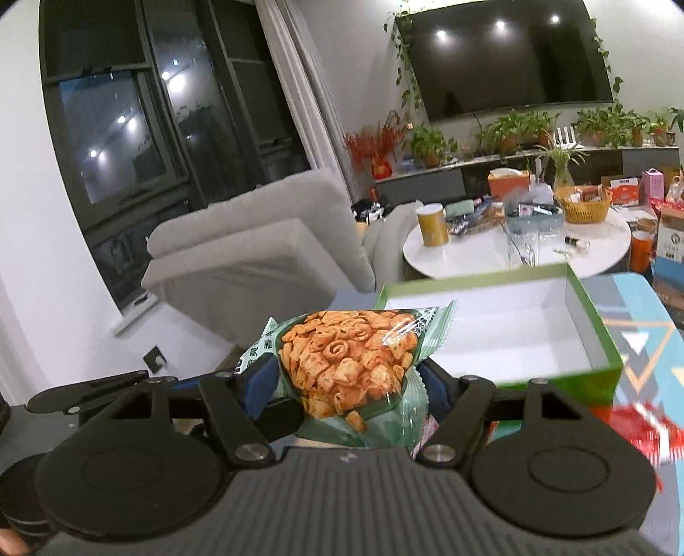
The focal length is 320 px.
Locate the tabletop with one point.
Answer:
[650,342]

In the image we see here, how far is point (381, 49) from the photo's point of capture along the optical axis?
2021 millimetres

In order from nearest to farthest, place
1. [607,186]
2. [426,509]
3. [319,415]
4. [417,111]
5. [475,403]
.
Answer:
1. [426,509]
2. [475,403]
3. [319,415]
4. [607,186]
5. [417,111]

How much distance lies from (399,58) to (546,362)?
2526 millimetres

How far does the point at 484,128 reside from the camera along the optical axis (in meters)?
2.069

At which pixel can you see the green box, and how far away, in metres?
(594, 342), 0.265 metres

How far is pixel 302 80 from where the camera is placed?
6.658ft

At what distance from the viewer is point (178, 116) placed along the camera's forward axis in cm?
135.0

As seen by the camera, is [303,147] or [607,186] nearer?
[607,186]

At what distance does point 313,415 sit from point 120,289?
1274mm

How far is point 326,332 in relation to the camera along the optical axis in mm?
143

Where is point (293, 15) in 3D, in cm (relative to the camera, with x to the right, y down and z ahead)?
(-43.4, -218.4, 187.9)

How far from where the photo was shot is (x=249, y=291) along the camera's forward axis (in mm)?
689

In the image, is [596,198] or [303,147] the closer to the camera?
[596,198]

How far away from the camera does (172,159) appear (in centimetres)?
129.9

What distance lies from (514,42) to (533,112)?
0.571 meters

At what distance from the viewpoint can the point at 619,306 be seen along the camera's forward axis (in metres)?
0.328

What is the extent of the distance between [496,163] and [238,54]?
200.7 cm

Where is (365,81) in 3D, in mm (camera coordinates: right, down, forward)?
(152, -1641, 2205)
